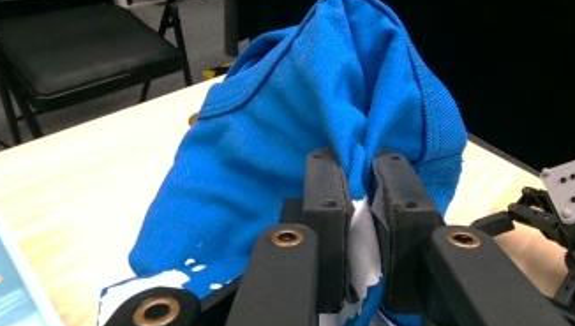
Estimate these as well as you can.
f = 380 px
**What's the z-distance of the point at (x=392, y=103) from the camera?
A) 10.5cm
B) 18.2cm**
A

**Say how far the point at (x=94, y=76) is from the point at (x=103, y=214).
A) 74.9cm
B) 132.8cm**
A

**I want to know how far the point at (x=180, y=67) is from the point at (x=450, y=168).
A) 203.9cm
B) 114.1cm**
B

**whats closer to the camera the point at (x=94, y=76) or the point at (x=450, y=168)
A) the point at (x=450, y=168)
B) the point at (x=94, y=76)**
A

**From the camera, how far is the point at (x=103, y=214)?
A) 17.3cm
B) 7.9cm
C) 37.7cm
D) 82.5cm**
C

**Where along the depth axis is the point at (x=498, y=187), counting from the camera?
A) 199.4cm
B) 44.9cm
C) 21.3cm
D) 94.6cm**
B

**Would you say the point at (x=180, y=67) lies more than 200cm from where the camera is?
A) Yes
B) No**
B

**If I'm looking through this camera, how far away is the point at (x=216, y=184)?
A) 25.7cm
B) 13.5cm**
B

